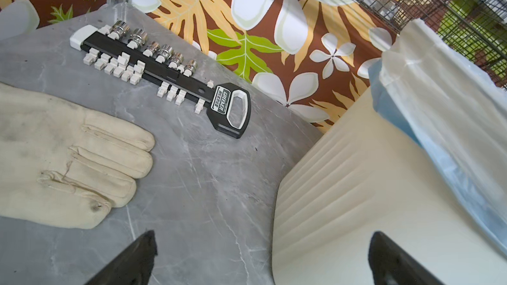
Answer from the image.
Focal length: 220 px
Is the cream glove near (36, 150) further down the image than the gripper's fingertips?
No.
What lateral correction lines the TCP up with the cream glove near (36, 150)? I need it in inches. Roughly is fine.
Left: 9 in.
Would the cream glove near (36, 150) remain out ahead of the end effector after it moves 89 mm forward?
Yes.
